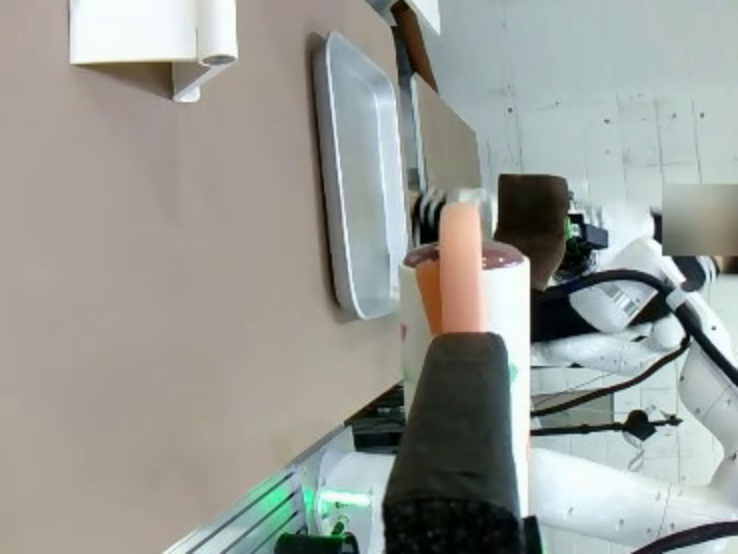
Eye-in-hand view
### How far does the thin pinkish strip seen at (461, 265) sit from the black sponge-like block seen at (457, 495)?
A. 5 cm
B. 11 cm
B. 11 cm

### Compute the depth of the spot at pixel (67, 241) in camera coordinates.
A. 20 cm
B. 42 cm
B. 42 cm

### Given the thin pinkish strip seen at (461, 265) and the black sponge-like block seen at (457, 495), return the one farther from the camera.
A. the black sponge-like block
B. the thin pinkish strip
B. the thin pinkish strip

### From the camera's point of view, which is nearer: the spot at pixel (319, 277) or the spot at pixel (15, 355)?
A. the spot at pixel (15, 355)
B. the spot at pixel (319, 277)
A. the spot at pixel (15, 355)

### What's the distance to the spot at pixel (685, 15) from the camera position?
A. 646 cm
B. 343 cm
B. 343 cm

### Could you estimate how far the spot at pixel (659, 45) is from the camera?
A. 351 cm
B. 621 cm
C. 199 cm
A. 351 cm

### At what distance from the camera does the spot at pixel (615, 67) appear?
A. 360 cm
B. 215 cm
A. 360 cm

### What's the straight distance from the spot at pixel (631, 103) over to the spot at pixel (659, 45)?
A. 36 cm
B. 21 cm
A. 36 cm

